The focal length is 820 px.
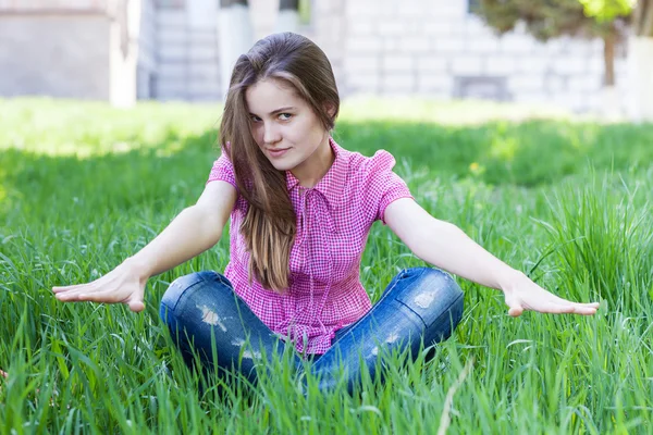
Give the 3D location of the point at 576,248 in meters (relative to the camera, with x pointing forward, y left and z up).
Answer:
(2.31, -0.71, -0.09)

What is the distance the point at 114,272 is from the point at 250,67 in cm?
69

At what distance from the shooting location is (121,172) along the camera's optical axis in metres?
5.29

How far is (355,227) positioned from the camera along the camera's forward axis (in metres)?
2.23

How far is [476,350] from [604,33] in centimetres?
1391

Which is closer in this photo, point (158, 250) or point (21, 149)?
point (158, 250)

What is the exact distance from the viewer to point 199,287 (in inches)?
80.1

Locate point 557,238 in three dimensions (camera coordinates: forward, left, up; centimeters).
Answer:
(244, -69, -6)

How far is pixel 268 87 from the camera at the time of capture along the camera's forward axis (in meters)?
2.05

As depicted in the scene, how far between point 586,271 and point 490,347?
0.48 metres

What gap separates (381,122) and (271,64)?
703cm

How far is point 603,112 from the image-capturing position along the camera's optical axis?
53.3ft

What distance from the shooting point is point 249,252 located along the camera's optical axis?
7.32 feet

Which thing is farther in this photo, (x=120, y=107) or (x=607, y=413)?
(x=120, y=107)

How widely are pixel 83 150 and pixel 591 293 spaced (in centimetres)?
541

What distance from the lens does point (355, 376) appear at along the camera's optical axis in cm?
187

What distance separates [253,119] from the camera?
2137 millimetres

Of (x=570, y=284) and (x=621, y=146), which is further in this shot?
(x=621, y=146)

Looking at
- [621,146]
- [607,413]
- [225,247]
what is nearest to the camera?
[607,413]

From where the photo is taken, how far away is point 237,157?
7.02ft

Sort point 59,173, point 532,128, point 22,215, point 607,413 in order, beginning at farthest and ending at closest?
1. point 532,128
2. point 59,173
3. point 22,215
4. point 607,413

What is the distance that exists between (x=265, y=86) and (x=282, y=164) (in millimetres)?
206

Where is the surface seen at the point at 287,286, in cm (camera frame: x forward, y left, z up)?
(221, 10, -19)
